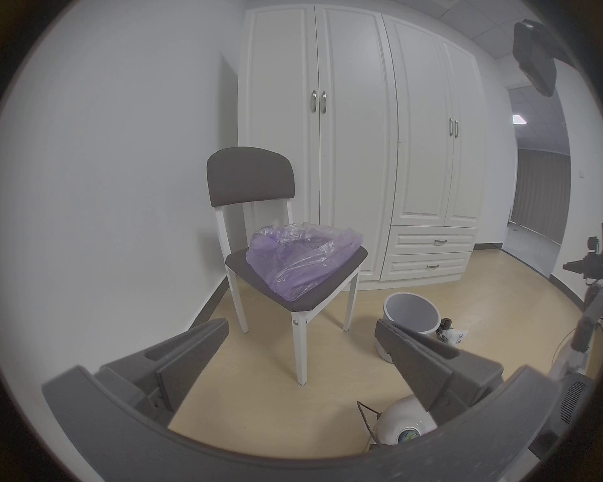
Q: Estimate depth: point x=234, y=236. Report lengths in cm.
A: ~107.3cm
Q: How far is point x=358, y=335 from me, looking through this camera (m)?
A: ~0.679m
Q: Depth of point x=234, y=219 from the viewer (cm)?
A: ~107.6cm
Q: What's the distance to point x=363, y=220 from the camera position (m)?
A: ~0.818m
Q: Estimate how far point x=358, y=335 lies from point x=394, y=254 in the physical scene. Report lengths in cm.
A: ~51.1cm
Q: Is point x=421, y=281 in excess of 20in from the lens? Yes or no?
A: Yes
